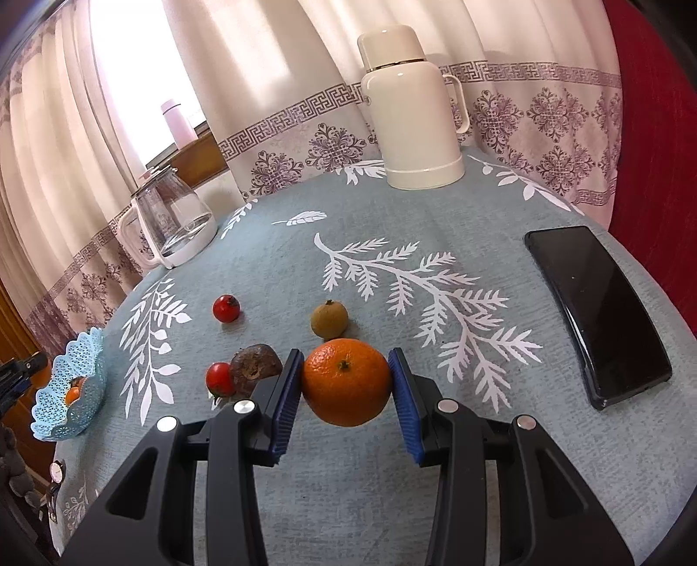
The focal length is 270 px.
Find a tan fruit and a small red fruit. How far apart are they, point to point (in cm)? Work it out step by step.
Tan fruit: at (330, 317), depth: about 19.2 cm
Small red fruit: at (226, 307), depth: about 25.3 cm
Gap across the image: about 11.0 cm
Depth gap = 25.3 - 19.2 = 6.1 cm
Distance = sqrt(gap across the image^2 + depth gap^2) = sqrt(11.0^2 + 6.1^2) = 12.6 cm
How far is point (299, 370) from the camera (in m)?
0.11
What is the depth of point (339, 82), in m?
0.44
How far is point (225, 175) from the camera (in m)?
0.62
